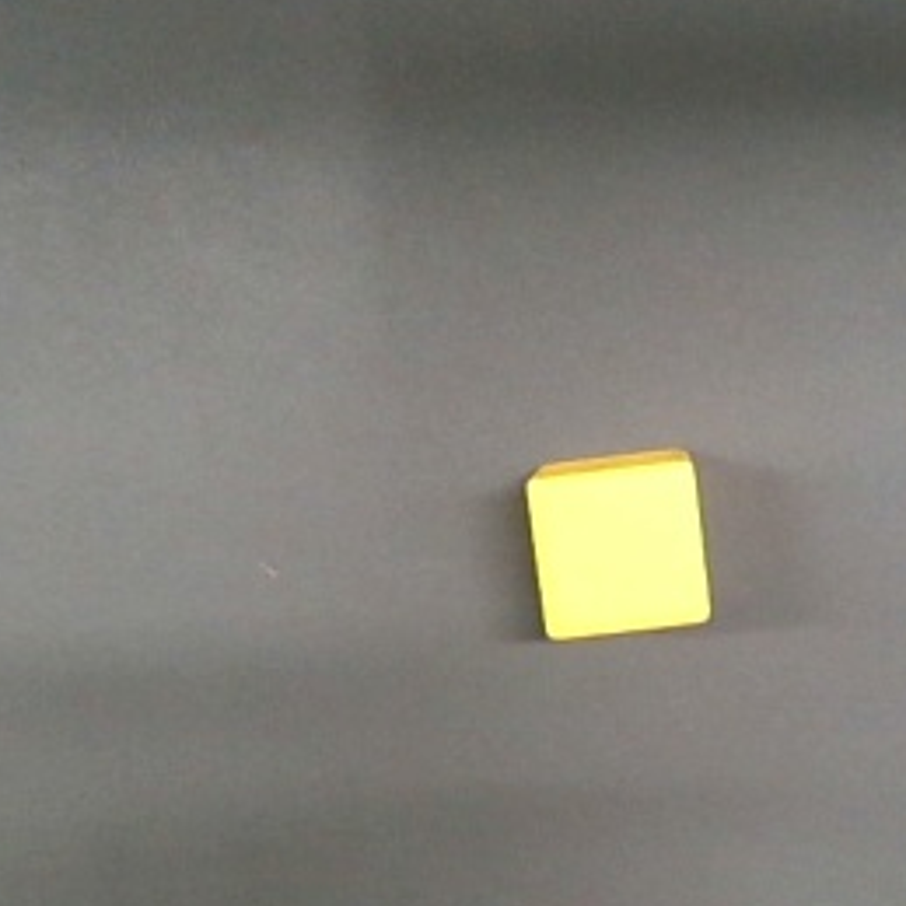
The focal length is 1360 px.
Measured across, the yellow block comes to 1.9 inches.
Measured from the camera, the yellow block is 15.8 inches away.
